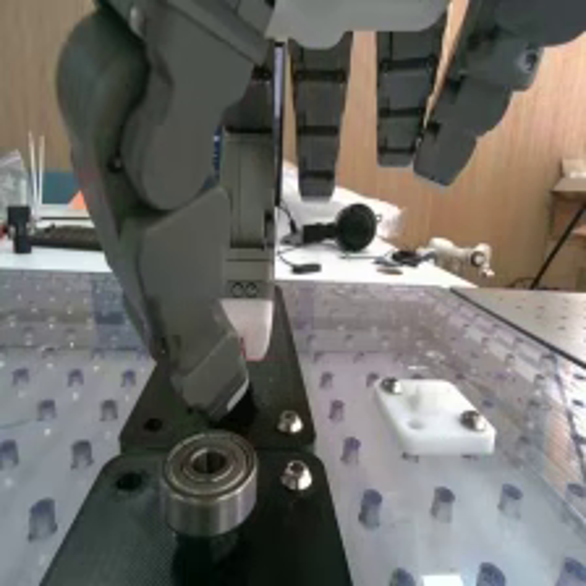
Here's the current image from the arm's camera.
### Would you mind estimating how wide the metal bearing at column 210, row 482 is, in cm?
I'd say 2 cm.

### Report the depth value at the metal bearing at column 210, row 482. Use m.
0.08 m.

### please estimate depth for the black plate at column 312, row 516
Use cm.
10 cm or so.

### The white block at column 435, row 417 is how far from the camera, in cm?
Maybe 15 cm.

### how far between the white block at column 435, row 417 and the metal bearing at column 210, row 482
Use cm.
It's about 10 cm.

